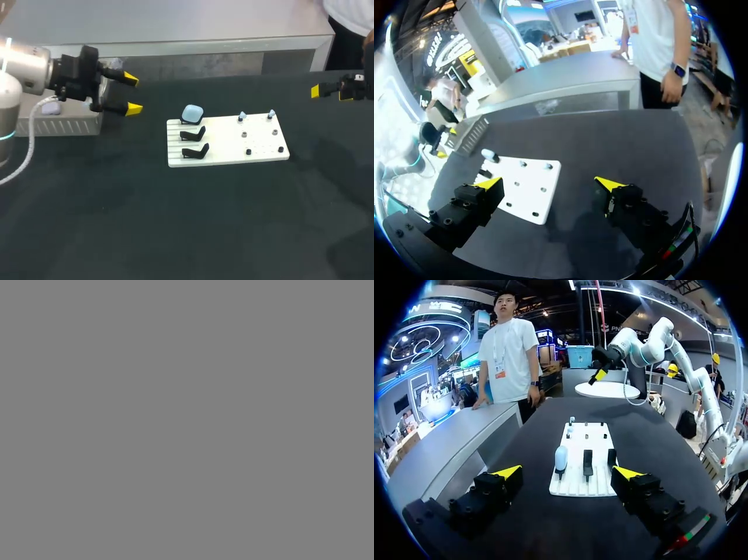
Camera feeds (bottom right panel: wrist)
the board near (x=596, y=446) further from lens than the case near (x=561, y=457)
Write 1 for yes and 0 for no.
1
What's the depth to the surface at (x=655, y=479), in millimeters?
Approximately 60 millimeters.
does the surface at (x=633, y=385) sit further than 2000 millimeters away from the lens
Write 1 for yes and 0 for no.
0
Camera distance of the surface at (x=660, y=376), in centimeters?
About 204.3 centimeters from the camera.
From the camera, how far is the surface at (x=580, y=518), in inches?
Somewhere near 6.4 inches.
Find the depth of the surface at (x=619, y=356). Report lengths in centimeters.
Maybe 42.6 centimeters.
